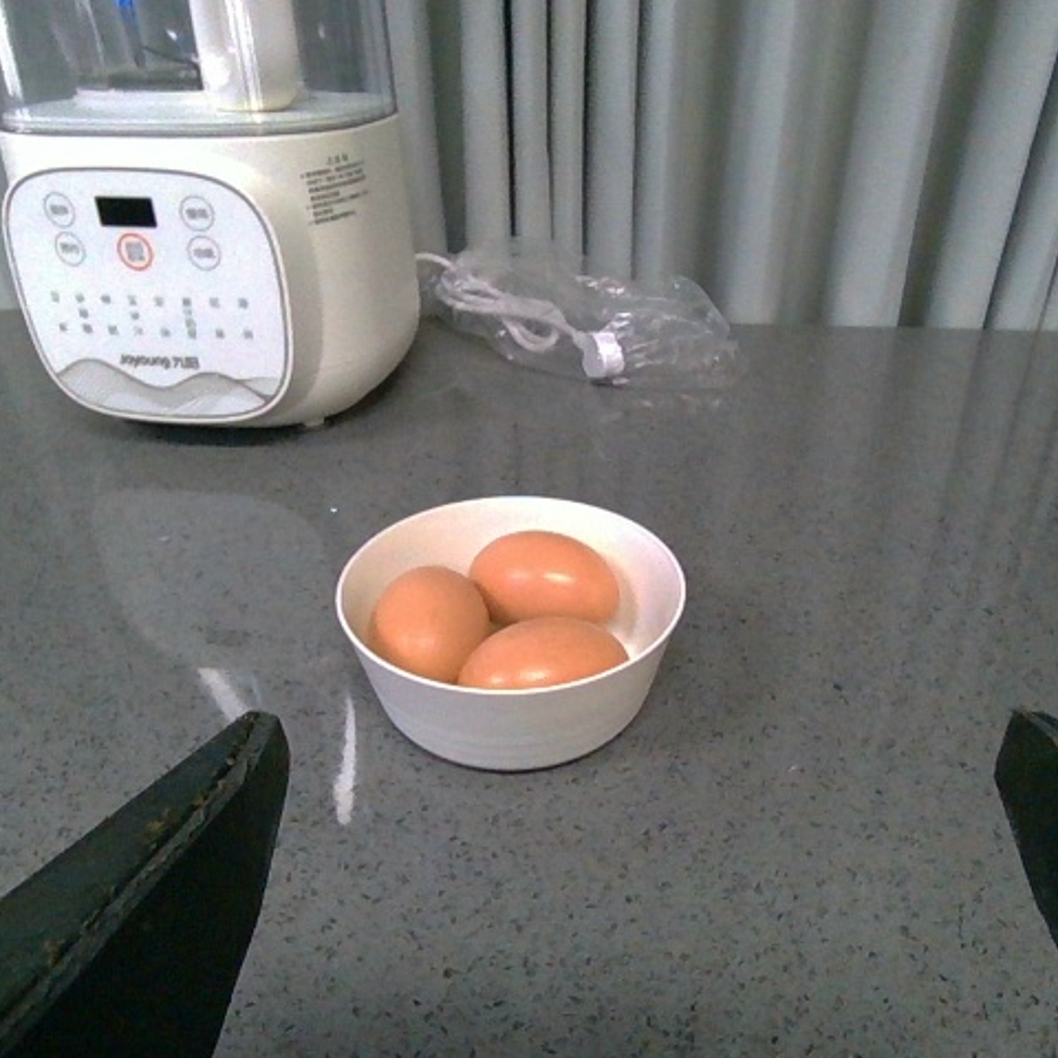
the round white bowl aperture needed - 0.115m
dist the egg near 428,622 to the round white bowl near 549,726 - 0.056m
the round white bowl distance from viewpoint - 0.270m
